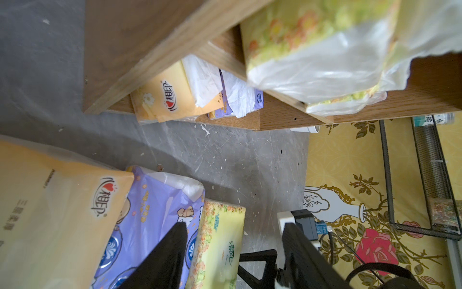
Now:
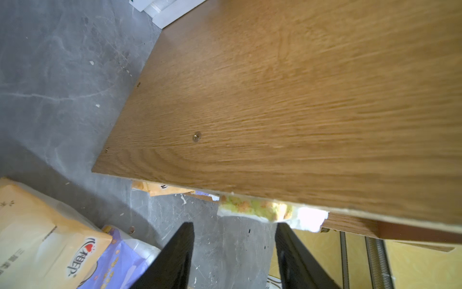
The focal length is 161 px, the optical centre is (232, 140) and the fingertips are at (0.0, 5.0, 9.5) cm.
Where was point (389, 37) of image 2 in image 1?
out of view
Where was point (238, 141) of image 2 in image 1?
out of view
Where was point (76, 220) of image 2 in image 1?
[80, 161]
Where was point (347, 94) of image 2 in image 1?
out of view
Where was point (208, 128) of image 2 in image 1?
out of view
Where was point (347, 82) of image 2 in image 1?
out of view
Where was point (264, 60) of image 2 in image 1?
out of view
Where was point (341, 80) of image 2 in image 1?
out of view
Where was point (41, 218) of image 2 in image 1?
[30, 165]
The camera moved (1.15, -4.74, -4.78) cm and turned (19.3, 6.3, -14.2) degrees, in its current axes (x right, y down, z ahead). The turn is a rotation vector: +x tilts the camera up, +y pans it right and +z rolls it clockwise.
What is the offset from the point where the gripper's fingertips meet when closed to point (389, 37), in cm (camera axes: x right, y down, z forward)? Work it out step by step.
Same point in image 1: out of view, so can't triangulate
Depth by eye ≈ 7.8 cm
Right of the camera ≈ 7.6 cm
Down from the camera ≈ -4.7 cm
Offset = (right, down, depth) − fingertips = (7.6, -4.7, 7.8) − (0.0, 5.0, 9.5) = (7.6, -9.7, -1.7) cm
If I closed now, would that point be between the fingertips? no
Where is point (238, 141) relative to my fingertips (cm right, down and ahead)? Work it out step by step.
Same point in image 1: out of view, so can't triangulate
Depth by eye ≈ 10.0 cm
Right of the camera = (x − centre x) × depth / focal length = (238 − 232) × 10.0 / 161 = 0.4 cm
Down from the camera = (y − centre y) × depth / focal length = (141 − 140) × 10.0 / 161 = 0.1 cm
Offset = (right, down, depth) − fingertips = (0.4, 0.1, 10.0) − (0.0, 5.0, 9.5) = (0.4, -4.9, 0.5) cm
If I closed now, would that point be between the fingertips? no
